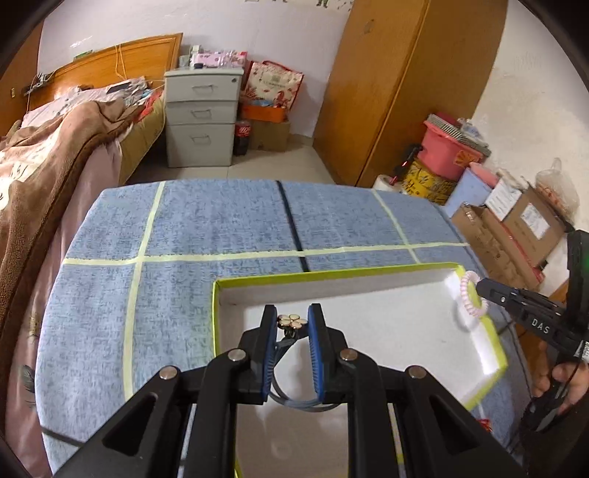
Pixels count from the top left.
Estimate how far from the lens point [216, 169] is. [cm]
118.0
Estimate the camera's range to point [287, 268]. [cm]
20.8
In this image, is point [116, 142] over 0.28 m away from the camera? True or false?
True
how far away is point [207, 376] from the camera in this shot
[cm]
6.0
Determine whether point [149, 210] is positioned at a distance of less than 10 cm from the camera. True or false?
False
